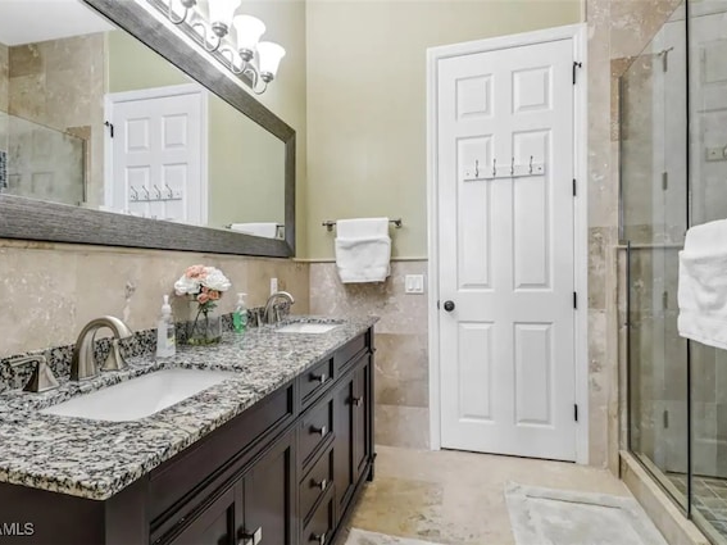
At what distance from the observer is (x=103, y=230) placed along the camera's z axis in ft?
3.92

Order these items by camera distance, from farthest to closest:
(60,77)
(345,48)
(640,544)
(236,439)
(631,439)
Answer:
(345,48) > (631,439) > (640,544) > (60,77) > (236,439)

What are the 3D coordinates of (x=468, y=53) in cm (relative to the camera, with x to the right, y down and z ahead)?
(61, -128, 252)

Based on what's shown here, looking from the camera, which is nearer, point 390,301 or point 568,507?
point 568,507

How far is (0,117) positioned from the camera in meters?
0.94

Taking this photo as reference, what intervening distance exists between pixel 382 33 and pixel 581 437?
2633mm

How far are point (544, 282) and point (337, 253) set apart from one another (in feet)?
3.92

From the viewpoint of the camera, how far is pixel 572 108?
7.81ft

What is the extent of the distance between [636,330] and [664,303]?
0.75 feet

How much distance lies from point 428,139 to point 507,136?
0.44 metres

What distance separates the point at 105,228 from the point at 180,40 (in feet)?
2.56

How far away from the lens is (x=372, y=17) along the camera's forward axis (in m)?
2.67

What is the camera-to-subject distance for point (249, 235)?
206cm

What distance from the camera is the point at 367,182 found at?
105 inches

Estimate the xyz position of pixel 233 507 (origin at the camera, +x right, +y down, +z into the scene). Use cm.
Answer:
(-27, 49, 90)

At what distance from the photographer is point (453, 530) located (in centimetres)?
180

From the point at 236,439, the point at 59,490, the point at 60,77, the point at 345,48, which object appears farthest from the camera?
the point at 345,48

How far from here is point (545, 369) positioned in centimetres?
245

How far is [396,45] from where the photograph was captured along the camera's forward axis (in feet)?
8.64

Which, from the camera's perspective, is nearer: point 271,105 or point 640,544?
point 640,544

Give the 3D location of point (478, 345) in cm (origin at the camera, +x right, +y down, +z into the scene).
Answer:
(67, 43, 253)

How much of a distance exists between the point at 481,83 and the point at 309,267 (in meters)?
1.51
